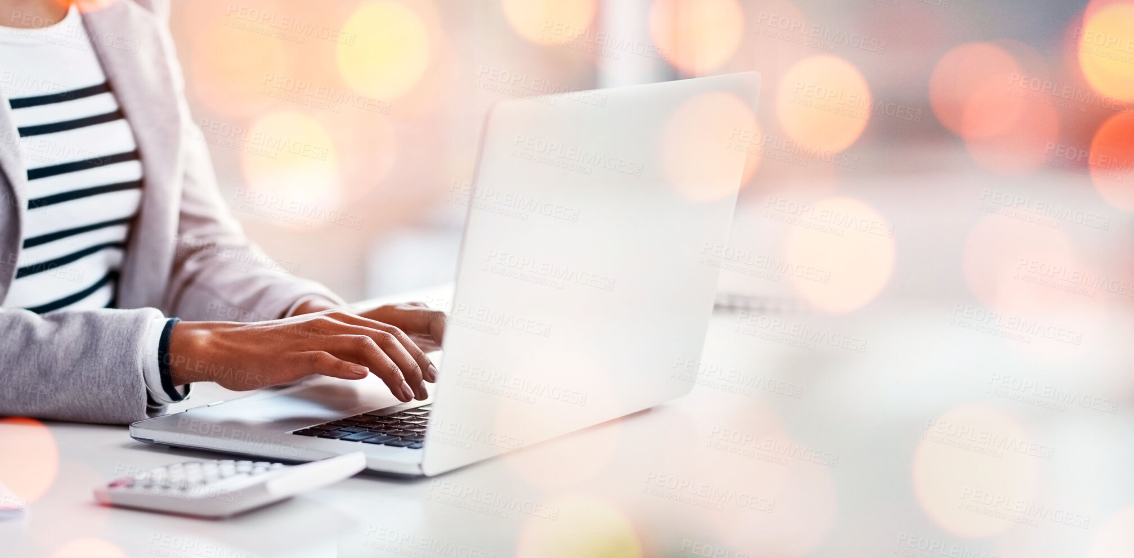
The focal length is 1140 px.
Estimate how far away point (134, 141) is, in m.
1.111
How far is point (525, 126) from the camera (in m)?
0.617
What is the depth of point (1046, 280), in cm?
116.1
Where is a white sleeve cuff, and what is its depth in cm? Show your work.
Pixel: (153, 364)
Opposite edges: (152, 320), (158, 403)
Apparent size = sqrt((158 - 152)^2 + (403 - 320)^2) = 83 px
Real size ≈ 5.7 cm
Depth = focal length * real size / apparent size = 1140 * 5.7 / 83 = 78.3 cm
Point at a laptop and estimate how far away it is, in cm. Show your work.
Pixel: (539, 286)
Opposite edges: (271, 458), (757, 95)
Apparent size = sqrt((757 - 271)^2 + (458 - 95)^2) = 607 px
Real size ≈ 37.6 cm
Depth = focal length * real size / apparent size = 1140 * 37.6 / 607 = 70.6 cm
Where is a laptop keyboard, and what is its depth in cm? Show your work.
Pixel: (376, 428)
Opposite edges: (291, 432), (427, 423)
Apparent size = sqrt((427 - 291)^2 + (432 - 423)^2) = 136 px
Real size ≈ 8.7 cm
Depth = focal length * real size / apparent size = 1140 * 8.7 / 136 = 72.9 cm
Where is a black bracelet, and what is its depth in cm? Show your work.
Pixel: (166, 363)
Opposite edges: (166, 320), (171, 400)
Apparent size = sqrt((171 - 166)^2 + (400 - 320)^2) = 80 px
Real size ≈ 5.6 cm
Depth = focal length * real size / apparent size = 1140 * 5.6 / 80 = 79.8 cm
